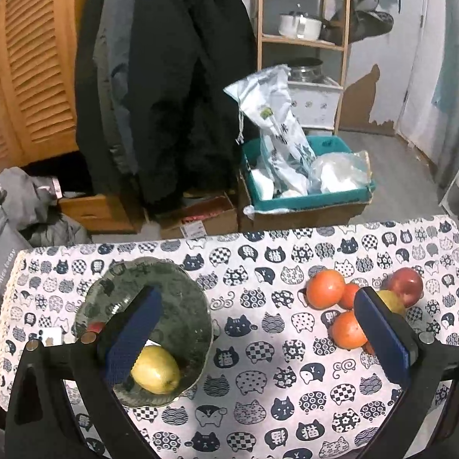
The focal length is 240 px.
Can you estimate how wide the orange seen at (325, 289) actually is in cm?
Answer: About 6.6 centimeters
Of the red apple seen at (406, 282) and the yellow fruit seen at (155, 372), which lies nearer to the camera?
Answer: The yellow fruit
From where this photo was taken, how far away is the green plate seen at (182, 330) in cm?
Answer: About 33.0 centimeters
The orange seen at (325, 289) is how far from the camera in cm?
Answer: About 33.2 centimeters
